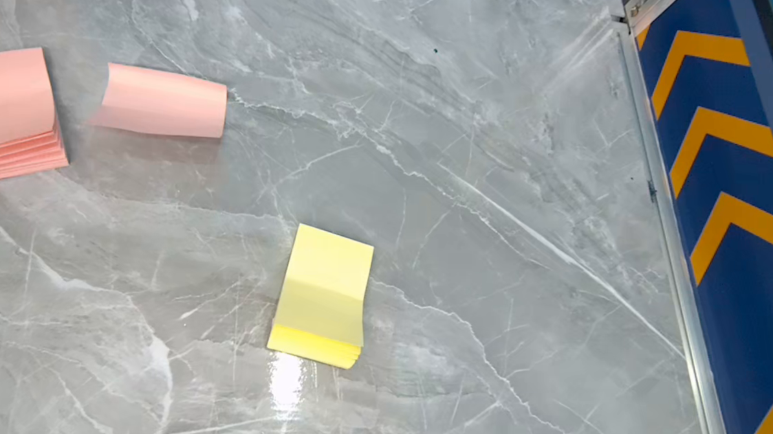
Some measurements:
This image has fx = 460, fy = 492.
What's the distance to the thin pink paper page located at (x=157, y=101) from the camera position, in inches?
The thin pink paper page located at (x=157, y=101) sits about 11.9 in away.
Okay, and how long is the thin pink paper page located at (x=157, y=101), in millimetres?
76 mm.
